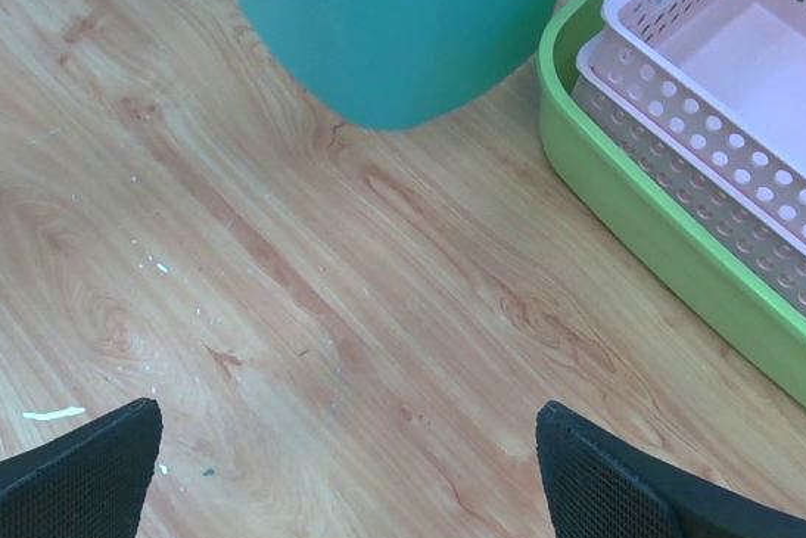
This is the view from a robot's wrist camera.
Seen through the front of a slide of this image, which side holds the green tray near (769,332), left or right?

right

Starting from the centre of the picture, which direction leads away from the green tray near (769,332), left or right?

left

